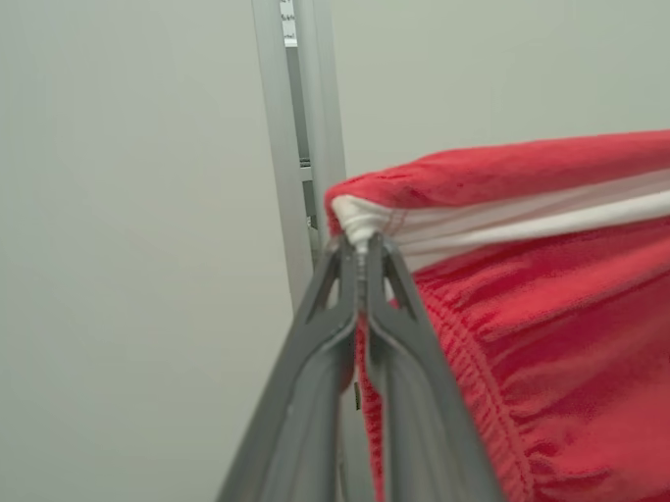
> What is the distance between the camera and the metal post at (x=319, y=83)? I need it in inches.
19.4in
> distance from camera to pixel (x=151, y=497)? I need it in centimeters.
48.0cm
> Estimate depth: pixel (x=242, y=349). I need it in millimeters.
497mm
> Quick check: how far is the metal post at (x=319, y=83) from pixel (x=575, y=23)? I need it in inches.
14.3in
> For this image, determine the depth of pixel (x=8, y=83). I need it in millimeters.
384mm
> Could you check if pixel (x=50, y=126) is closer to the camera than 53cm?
yes
